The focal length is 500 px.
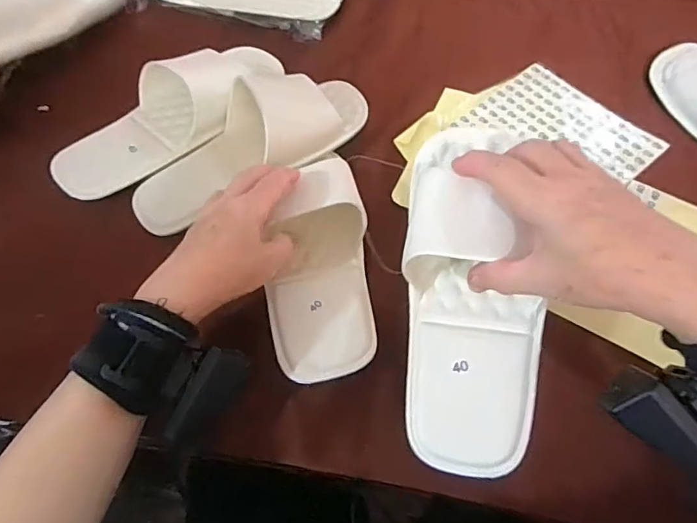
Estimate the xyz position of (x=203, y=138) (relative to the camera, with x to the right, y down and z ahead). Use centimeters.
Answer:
(-14.7, -12.5, 51.3)

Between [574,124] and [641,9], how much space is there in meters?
0.23

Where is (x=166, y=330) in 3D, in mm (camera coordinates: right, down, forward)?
(-115, 44, 320)

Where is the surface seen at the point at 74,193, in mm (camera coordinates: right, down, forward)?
(-256, -64, 477)

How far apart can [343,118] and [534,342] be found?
0.937 feet

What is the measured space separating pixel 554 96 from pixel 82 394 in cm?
51.0

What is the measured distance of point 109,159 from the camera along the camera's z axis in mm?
496

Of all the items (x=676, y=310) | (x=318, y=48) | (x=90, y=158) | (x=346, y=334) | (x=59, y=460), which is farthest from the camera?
(x=318, y=48)

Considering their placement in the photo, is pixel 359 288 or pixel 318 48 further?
pixel 318 48

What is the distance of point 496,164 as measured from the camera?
299 mm

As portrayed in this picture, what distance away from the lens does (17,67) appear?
1.895 ft

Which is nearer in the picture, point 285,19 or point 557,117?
point 557,117

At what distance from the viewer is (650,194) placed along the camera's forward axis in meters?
0.46

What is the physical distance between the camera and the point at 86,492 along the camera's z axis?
30.6 cm

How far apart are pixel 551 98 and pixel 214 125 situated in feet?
1.17

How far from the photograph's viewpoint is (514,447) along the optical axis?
12.59 inches

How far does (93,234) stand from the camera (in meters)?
0.70

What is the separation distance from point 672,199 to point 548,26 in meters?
0.28

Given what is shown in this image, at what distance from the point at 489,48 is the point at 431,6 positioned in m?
0.10

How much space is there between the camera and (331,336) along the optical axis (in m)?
0.38

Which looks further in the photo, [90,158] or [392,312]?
[90,158]

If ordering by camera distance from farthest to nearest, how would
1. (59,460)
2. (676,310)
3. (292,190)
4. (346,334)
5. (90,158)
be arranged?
(90,158) > (292,190) > (346,334) > (59,460) > (676,310)

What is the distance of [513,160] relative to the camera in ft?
0.98
